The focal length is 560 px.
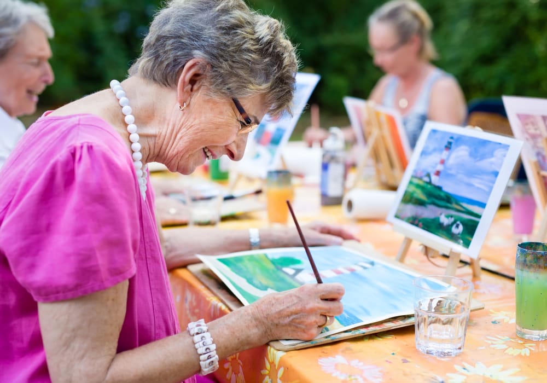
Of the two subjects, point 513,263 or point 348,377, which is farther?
point 513,263

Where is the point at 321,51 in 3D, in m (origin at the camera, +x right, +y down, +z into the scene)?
(0.90, -2.58, 10.36)

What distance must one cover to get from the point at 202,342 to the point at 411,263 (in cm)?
79

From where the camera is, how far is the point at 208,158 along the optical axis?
1347 millimetres

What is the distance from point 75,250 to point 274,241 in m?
0.84

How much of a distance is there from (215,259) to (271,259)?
15 cm

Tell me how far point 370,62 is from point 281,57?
9.29 m

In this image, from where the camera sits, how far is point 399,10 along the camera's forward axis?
3.43 metres

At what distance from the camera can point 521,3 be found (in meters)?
6.43

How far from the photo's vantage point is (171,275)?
1.61m

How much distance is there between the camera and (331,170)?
230 centimetres

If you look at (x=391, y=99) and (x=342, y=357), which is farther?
(x=391, y=99)

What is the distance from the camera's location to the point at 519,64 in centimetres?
668

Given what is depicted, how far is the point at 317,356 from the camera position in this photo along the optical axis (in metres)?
1.04

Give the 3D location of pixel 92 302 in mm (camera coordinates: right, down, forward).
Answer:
(-292, 180, 906)

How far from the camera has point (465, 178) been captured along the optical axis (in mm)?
1450

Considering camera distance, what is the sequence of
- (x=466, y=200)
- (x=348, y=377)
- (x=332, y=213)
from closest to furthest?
(x=348, y=377) → (x=466, y=200) → (x=332, y=213)

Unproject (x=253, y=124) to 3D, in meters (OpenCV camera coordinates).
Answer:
(-0.05, -0.15, 1.27)

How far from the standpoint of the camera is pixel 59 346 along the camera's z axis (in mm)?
900

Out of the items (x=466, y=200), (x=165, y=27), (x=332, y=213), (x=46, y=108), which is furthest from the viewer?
(x=46, y=108)

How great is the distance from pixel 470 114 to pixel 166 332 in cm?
310

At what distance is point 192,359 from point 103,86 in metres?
8.55

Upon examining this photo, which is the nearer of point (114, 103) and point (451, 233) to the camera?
point (114, 103)
